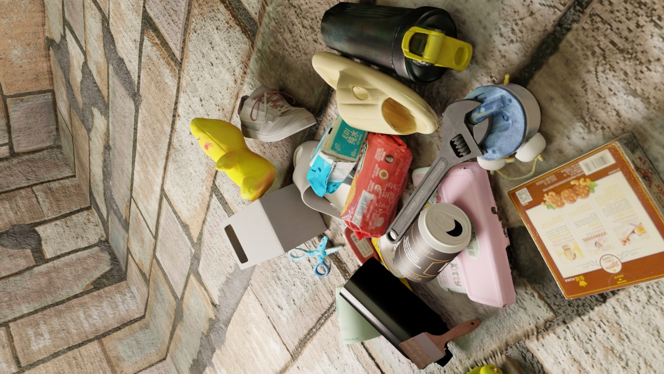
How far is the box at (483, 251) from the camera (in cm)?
68.2
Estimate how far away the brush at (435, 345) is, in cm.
68.4
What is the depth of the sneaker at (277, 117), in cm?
91.7
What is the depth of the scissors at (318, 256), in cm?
97.8
